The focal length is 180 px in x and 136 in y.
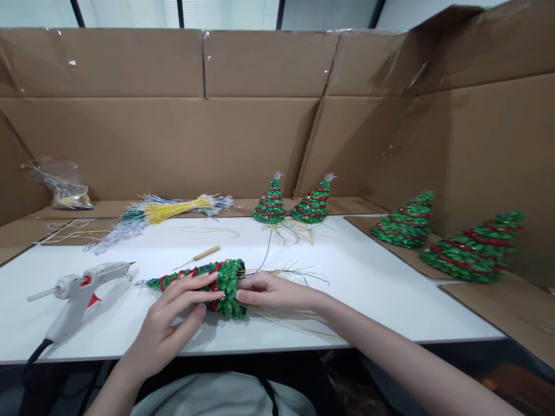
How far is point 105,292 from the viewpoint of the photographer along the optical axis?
0.789 feet

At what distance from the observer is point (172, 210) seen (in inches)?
19.70

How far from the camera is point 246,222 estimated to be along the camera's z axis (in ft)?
1.827

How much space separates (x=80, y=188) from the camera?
0.468 meters

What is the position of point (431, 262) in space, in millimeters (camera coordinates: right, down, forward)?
(296, 147, 488)

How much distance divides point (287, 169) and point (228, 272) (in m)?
0.584

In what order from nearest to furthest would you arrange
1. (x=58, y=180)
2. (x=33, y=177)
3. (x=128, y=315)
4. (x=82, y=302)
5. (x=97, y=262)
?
(x=82, y=302)
(x=128, y=315)
(x=97, y=262)
(x=33, y=177)
(x=58, y=180)

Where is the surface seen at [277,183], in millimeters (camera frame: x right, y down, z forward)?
(-2, -92, 533)

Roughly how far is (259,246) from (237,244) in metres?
0.052

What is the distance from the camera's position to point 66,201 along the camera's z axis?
42.1cm

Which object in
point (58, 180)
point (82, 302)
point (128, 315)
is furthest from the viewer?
point (58, 180)

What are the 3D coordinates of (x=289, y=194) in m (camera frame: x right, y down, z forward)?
(0.044, -0.073, 0.786)

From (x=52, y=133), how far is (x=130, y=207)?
38.8cm

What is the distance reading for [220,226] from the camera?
0.509 meters

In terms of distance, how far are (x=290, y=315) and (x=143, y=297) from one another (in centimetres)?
24.1

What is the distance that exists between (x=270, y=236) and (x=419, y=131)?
0.618 meters

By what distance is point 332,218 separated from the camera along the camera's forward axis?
2.153ft

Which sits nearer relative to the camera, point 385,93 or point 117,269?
point 117,269

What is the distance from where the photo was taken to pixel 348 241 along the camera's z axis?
0.540 m

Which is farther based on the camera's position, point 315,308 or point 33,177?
point 33,177

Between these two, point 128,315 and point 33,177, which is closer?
point 128,315

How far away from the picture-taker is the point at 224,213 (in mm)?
575

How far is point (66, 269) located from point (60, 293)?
176 millimetres
